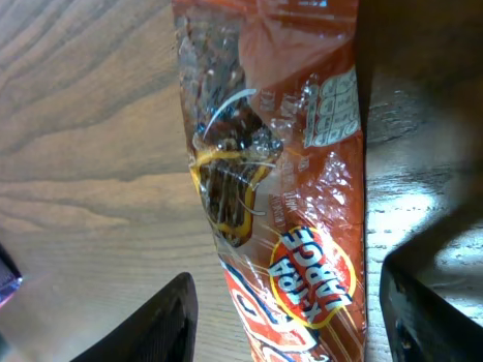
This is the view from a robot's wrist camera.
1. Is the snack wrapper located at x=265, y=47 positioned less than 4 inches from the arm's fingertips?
Yes.
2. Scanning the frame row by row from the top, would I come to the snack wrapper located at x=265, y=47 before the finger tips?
Yes.
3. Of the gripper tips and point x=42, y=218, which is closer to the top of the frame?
Point x=42, y=218.
